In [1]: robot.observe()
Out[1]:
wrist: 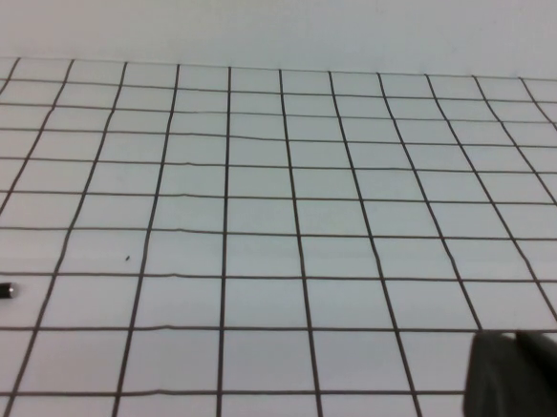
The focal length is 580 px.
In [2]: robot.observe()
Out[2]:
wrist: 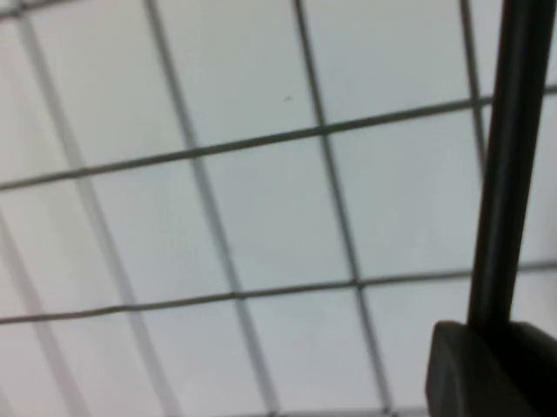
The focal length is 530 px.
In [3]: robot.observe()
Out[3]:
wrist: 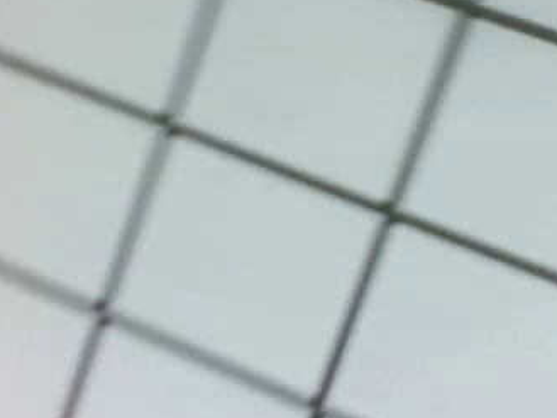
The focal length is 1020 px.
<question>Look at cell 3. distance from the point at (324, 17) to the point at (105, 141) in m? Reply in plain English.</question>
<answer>Close to 0.059 m.</answer>
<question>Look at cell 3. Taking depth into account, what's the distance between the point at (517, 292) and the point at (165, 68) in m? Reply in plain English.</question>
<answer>It's about 0.093 m.</answer>
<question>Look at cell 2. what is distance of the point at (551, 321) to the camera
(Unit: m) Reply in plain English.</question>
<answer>About 0.227 m from the camera.</answer>
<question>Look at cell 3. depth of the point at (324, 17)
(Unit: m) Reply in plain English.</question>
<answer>It's 0.225 m away.</answer>
